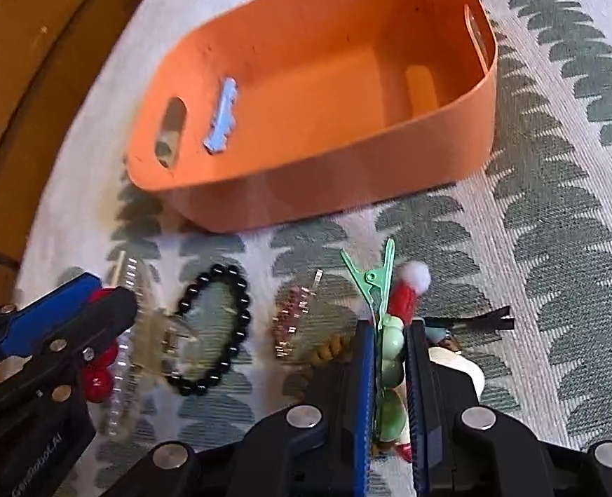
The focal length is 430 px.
- nearest pick (pixel (191,190), pixel (31,167)): Pixel (191,190).
- closer: pixel (214,194) or pixel (98,42): Pixel (214,194).
- pixel (318,55) compared to pixel (355,404), nearer: Pixel (355,404).
- pixel (343,90) distance from viewpoint: 27 cm.
